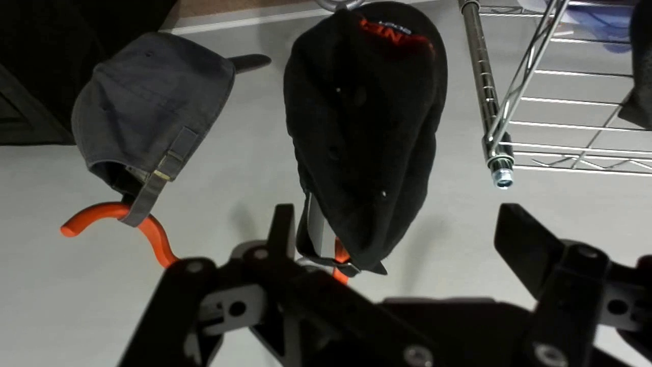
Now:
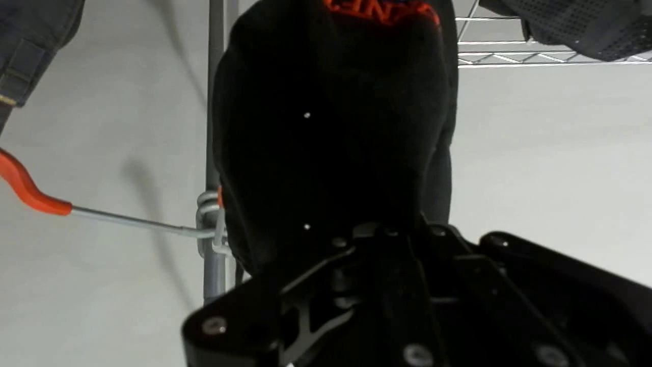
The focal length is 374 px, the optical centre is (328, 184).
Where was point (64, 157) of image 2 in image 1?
[187, 198]
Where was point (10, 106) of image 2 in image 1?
[165, 180]
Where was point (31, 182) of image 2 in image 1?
[167, 244]
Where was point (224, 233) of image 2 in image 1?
hidden
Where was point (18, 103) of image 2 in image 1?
[171, 178]
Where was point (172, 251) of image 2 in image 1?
hidden
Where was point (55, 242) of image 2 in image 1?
hidden
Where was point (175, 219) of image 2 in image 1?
hidden
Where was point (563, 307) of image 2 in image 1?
on the gripper
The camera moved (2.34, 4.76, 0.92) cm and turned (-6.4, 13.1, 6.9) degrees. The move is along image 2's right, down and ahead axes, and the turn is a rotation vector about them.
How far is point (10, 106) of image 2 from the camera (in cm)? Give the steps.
Match in image 1: (165, 180)
Lens distortion: small
Corrected for the turn = (165, 180) rotated by (6.4, -13.1, -6.9) degrees = (47, 163)
Disparity in y = 163 - 106 = 57 px
Pixels from centre = 163 - 184 = -21 px
Depth = (focal length * move down - pixels from centre * move ahead) / disparity = (374 * 4.76 - (-21) * 0.92) / 57 = (1780.24 - (-19.32)) / 57 = 1799.56 / 57 = 31.6 cm
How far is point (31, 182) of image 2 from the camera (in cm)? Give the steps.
Match in image 1: (167, 244)
Lens distortion: small
Corrected for the turn = (167, 244) rotated by (6.4, -13.1, -6.9) degrees = (64, 234)
Disparity in y = 234 - 182 = 52 px
Pixels from centre = 234 - 184 = 50 px
Depth = (focal length * move down - pixels from centre * move ahead) / disparity = (374 * 4.76 - 50 * 0.92) / 52 = (1780.24 - 46) / 52 = 1734.24 / 52 = 33.4 cm
